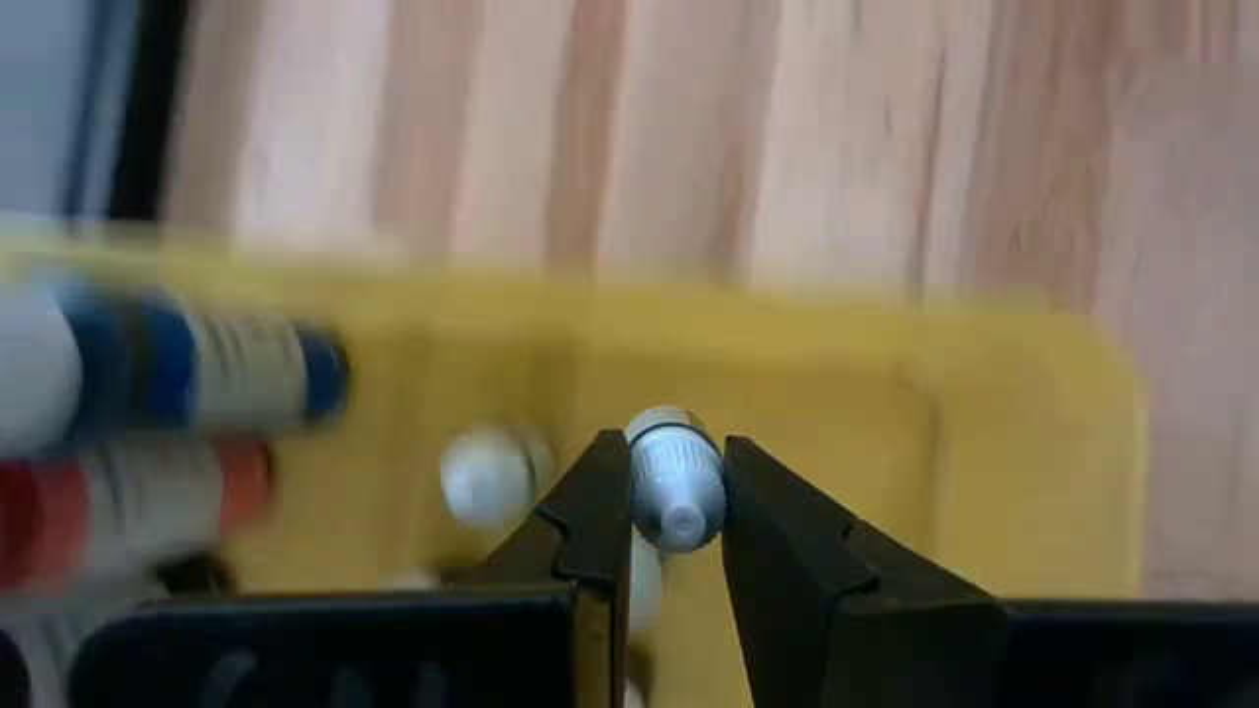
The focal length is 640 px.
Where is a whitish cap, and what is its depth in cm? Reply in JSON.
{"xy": [42, 364], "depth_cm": 10.2}
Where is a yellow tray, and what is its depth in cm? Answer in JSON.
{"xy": [955, 415], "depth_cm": 16.8}
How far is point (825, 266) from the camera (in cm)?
17.5
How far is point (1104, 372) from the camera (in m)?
0.16
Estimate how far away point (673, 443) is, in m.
0.10
